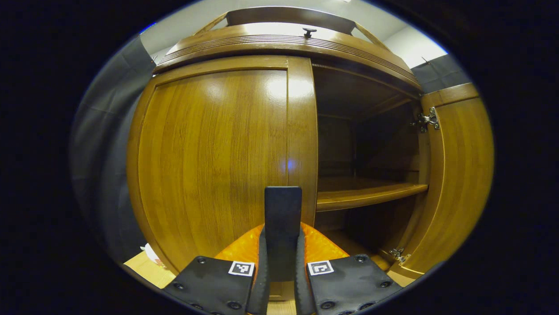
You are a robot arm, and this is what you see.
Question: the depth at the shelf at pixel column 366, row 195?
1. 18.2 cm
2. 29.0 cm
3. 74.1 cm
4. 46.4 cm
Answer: 1. 18.2 cm

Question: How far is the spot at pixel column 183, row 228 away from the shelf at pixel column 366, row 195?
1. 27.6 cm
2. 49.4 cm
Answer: 1. 27.6 cm

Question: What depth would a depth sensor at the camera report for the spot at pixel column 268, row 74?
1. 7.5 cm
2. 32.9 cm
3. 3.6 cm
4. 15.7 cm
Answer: 4. 15.7 cm

